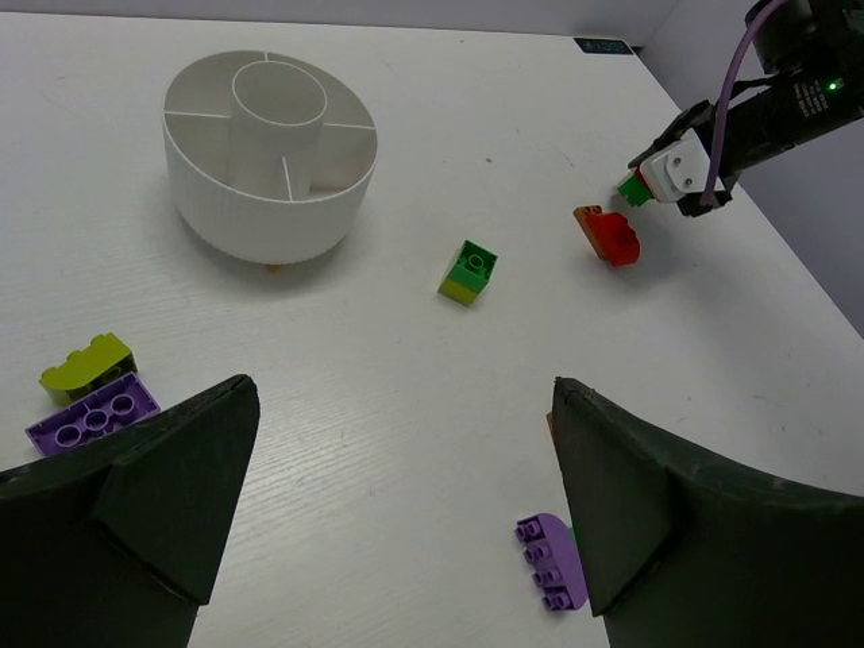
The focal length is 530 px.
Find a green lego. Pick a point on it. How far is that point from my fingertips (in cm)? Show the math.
Where the fingertips would meet: pixel (402, 388), depth ~ 14.9 cm
Green lego: pixel (91, 367), depth ~ 31.6 cm
Ahead = object depth - fingertip depth = 31.6 - 14.9 = 16.7 cm
Right of the fingertips ~ -19.4 cm
Down from the fingertips ~ 0.7 cm
Total distance = sqrt(ahead**2 + right**2 + down**2) = sqrt(16.7**2 + (-19.4)**2 + 0.7**2) = 25.6 cm
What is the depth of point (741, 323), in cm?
58.7
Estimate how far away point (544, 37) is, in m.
0.745
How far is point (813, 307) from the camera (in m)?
0.647
